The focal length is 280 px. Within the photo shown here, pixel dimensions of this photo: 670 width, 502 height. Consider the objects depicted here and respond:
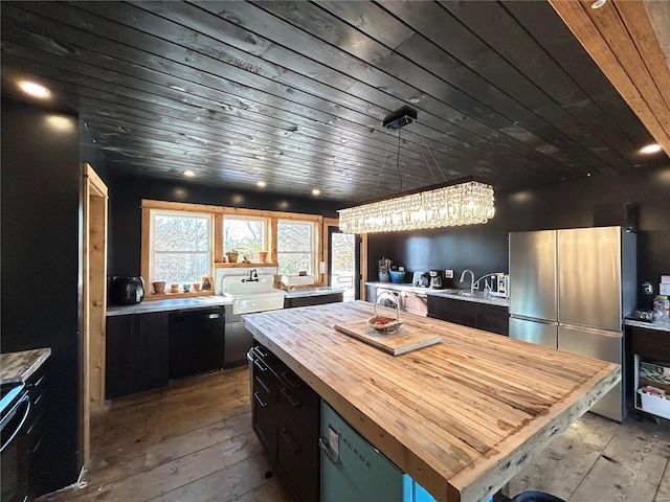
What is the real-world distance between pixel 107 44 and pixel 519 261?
3.87 metres

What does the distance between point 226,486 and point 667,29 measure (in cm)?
305

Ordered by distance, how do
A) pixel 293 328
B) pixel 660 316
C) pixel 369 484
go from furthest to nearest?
1. pixel 660 316
2. pixel 293 328
3. pixel 369 484

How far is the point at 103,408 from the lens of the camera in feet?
8.93

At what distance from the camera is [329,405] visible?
1.31m

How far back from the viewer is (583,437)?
2328 mm

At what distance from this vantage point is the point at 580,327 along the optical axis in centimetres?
276

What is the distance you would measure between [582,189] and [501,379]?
3.38 meters

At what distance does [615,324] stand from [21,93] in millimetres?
4762

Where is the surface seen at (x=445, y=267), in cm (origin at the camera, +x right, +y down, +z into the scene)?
(195, 29, 489)

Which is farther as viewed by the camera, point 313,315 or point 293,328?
point 313,315

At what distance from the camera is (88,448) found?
6.63 feet

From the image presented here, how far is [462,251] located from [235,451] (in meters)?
4.12

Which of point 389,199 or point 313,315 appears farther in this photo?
point 313,315

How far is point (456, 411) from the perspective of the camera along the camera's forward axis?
3.33ft

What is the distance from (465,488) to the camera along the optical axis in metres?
0.68

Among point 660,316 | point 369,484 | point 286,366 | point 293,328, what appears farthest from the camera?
point 660,316

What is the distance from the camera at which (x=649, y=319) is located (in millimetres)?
2496

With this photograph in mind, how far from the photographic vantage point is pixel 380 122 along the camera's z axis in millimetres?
1965

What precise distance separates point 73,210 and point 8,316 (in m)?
0.71

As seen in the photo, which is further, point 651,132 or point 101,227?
point 101,227

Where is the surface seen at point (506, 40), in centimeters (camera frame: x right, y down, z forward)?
(73, -90, 119)

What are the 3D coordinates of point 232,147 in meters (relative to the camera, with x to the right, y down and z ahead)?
(-0.91, -0.92, 2.47)
